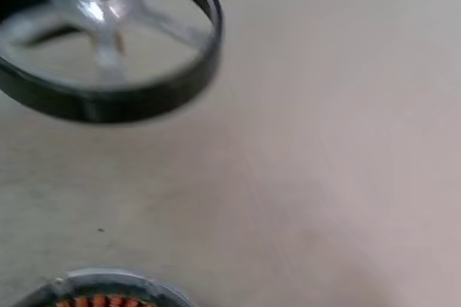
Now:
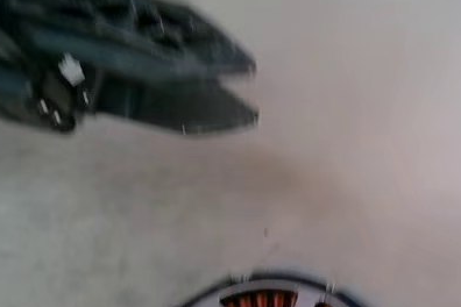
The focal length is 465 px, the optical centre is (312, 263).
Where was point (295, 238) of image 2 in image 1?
[129, 236]
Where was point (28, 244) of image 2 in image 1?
out of view
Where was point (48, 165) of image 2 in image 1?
out of view
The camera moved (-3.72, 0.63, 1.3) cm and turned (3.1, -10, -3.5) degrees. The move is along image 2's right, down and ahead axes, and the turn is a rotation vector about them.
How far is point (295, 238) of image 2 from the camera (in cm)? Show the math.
Match in image 1: (129, 236)
Lens distortion: small
With the camera's turn undone = (129, 236) rotated by (-3.1, 10, 3.5) degrees = (219, 254)
Parallax in x = 219 - 295 = -76 px
Pixels from centre = 219 - 312 = -93 px
Depth = (focal length × move right - pixels from centre × move ahead) / parallax = (465 × (-3.72) - (-93) × 1.3) / (-76) = (-1729.8 - (-120.9)) / (-76) = -1608.9 / (-76) = 21.2 cm
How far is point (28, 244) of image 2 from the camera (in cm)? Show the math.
Match in image 1: out of view, so can't triangulate
Depth ≈ 19.9 cm
